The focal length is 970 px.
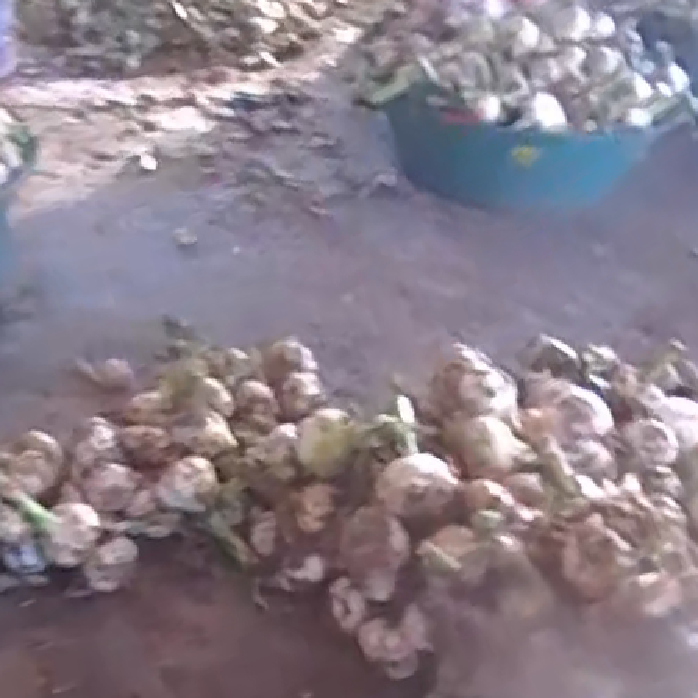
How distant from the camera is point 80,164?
5.367ft

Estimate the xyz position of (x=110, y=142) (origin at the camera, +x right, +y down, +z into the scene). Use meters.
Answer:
(-0.421, -0.363, 1.708)

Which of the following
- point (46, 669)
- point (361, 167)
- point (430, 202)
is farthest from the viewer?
point (361, 167)

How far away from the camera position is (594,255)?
150.5cm

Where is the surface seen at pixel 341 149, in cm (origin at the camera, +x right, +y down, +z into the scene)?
(-1.5, -37.4, 183.5)

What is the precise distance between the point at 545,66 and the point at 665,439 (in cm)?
78.3

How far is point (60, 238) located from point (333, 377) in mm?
498

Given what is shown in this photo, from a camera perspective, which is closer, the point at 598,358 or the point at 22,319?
the point at 598,358

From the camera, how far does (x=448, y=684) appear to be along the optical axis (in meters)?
0.791

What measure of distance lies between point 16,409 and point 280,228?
1.747ft

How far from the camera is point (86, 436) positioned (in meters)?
0.926

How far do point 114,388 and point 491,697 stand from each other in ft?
1.888

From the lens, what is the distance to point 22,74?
198.8 cm

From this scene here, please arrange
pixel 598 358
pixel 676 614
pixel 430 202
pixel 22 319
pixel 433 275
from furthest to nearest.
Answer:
1. pixel 430 202
2. pixel 433 275
3. pixel 22 319
4. pixel 598 358
5. pixel 676 614

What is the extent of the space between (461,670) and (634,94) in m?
1.050

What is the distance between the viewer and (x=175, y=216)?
4.947ft

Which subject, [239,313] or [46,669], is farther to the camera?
[239,313]

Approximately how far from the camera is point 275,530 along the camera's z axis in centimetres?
92.4

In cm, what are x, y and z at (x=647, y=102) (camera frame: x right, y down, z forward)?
(46.1, -38.2, 154.0)

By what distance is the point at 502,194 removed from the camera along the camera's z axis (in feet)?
5.028

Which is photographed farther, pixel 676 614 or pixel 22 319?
pixel 22 319

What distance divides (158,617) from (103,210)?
0.811 metres

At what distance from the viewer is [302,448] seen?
0.913 meters
